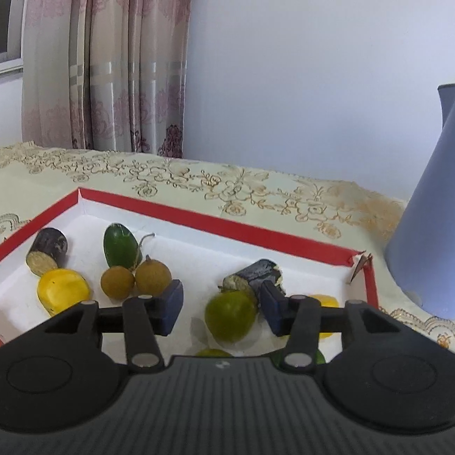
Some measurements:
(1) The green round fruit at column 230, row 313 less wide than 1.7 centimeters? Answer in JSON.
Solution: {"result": false}
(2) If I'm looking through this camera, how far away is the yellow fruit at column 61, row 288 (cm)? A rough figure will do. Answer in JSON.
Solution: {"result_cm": 16}
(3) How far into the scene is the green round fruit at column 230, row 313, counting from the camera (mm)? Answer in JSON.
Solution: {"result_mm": 158}
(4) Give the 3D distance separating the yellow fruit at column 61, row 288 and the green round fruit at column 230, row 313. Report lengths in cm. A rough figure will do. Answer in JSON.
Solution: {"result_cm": 12}
